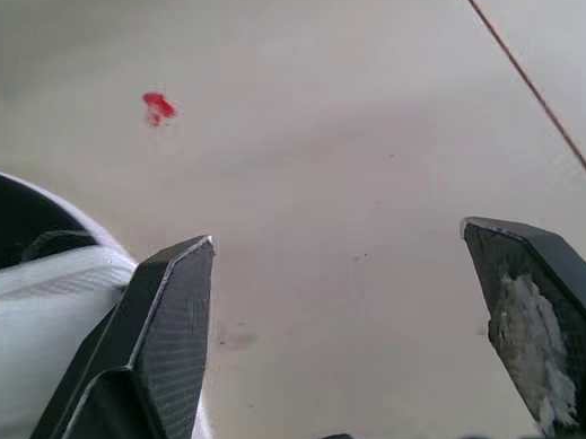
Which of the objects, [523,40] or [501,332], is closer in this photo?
[501,332]

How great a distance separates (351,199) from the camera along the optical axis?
145mm

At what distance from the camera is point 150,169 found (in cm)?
14.1

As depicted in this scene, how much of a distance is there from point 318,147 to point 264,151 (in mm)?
19

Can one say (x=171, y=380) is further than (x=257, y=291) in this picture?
No

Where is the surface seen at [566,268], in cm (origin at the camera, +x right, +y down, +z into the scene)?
(4.3, 0.8, 6.9)

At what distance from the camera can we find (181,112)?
5.93 inches

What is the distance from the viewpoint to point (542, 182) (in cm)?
15.4

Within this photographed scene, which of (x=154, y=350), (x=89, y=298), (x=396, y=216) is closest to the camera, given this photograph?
(x=154, y=350)

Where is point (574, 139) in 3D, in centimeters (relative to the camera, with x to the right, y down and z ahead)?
(10.2, -2.9, 15.8)

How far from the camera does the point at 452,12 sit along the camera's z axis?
0.182m

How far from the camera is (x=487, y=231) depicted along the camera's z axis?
0.308 ft

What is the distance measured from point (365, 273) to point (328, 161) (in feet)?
0.133

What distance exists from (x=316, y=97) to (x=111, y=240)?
86 mm

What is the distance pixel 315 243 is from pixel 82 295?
0.068 meters

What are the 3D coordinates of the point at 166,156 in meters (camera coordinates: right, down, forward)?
(-0.041, -0.021, 0.144)

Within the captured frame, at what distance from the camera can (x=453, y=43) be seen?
0.176 m

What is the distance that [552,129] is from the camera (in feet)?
0.544

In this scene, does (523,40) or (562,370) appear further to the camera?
(523,40)

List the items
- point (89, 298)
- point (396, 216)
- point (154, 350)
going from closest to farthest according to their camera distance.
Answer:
point (154, 350)
point (89, 298)
point (396, 216)

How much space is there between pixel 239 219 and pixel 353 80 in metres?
0.069

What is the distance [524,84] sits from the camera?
175mm

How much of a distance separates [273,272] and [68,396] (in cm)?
8.1
